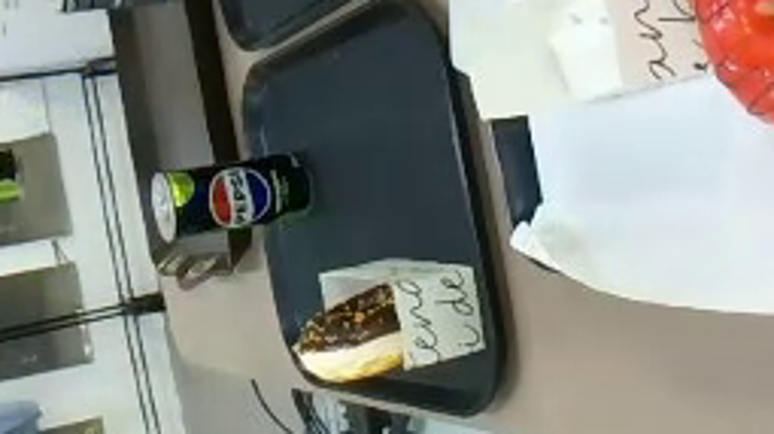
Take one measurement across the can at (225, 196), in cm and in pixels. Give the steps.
Actual size ≈ 12.3 cm
Edges: (151, 209), (310, 182)
Apparent size = √((310 - 151)² + (209 - 182)²) = 161 px
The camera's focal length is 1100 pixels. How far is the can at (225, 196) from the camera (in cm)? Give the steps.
Distance = focal length · actual size / apparent size = 1100 · 12.3 / 161 = 84.0 cm
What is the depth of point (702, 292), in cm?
43.7
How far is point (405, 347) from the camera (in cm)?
66.2
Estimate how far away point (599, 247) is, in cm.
49.2
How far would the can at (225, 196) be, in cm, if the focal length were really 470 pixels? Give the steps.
Distance = focal length · actual size / apparent size = 470 · 12.3 / 161 = 35.9 cm
